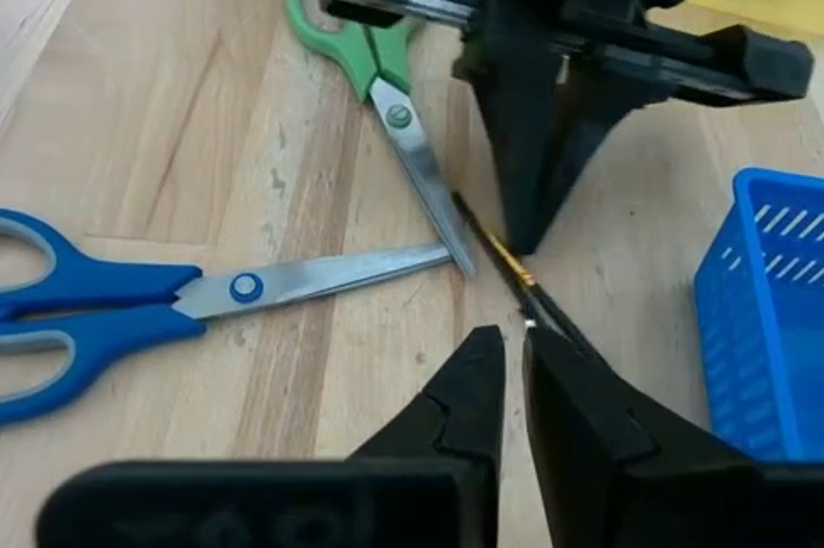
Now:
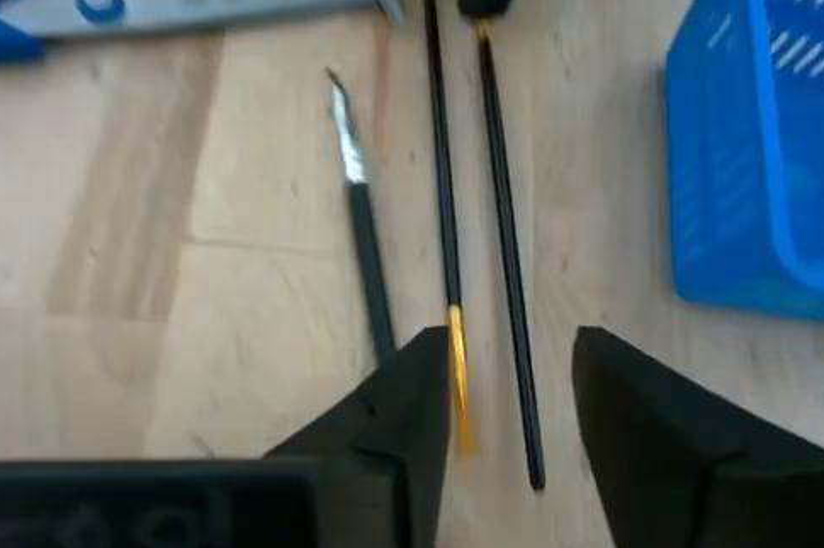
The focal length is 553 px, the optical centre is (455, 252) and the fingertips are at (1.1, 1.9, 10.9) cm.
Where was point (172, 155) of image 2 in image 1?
[298, 404]
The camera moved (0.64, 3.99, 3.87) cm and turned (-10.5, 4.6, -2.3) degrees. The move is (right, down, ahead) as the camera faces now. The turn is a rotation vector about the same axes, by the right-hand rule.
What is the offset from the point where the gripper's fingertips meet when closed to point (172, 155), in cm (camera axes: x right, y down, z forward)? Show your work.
Match in image 1: (298, 404)
Lens distortion: small
Corrected for the turn = (298, 404) rotated by (10.5, -4.6, 2.3) degrees = (251, 294)
Disparity in y = 294 - 155 = 139 px
Pixels from centre = 294 - 252 = 42 px
Depth = (focal length * move down - pixels from centre * move ahead) / disparity = (553 * 3.99 - 42 * 3.87) / 139 = (2206.47 - 162.54) / 139 = 2043.93 / 139 = 14.7 cm
Right of the camera = (x - centre x) * depth / focal length = (172 - 455) * 14.7 / 553 = -7.5 cm
Down from the camera = (y - centre y) * depth / focal length = (155 - 252) * 14.7 / 553 = -2.6 cm
From the fingertips = (right, down, depth) - fingertips = (-7.5, -2.6, 14.7) - (1.1, 1.9, 10.9) = (-8.6, -4.5, 3.8) cm
Between the fingers? no
